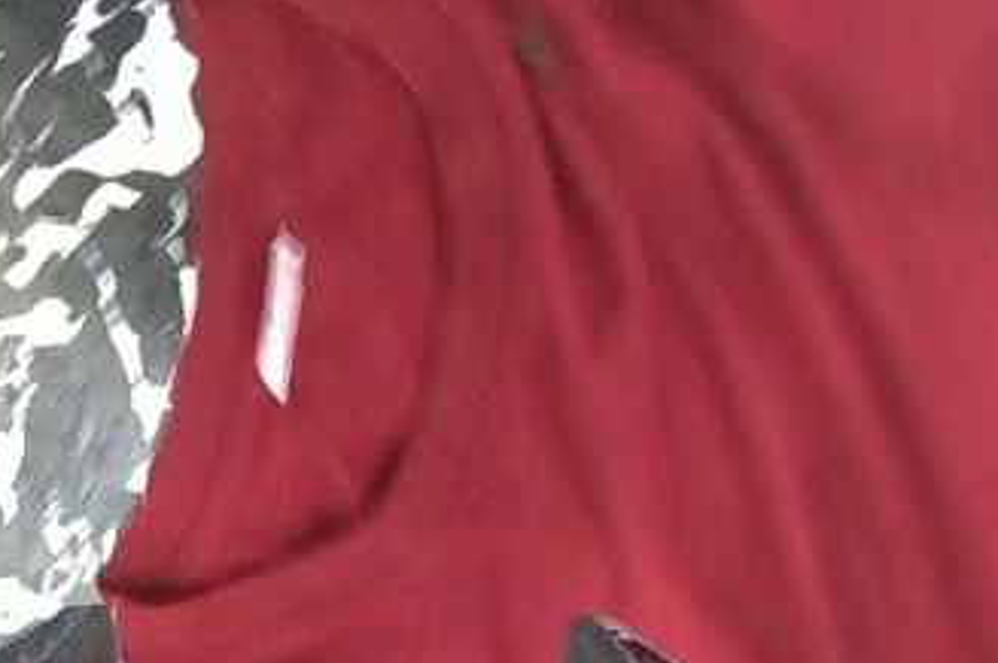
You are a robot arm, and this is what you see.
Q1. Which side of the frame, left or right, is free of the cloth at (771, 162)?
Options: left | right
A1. left

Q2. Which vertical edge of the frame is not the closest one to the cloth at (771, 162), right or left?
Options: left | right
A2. left

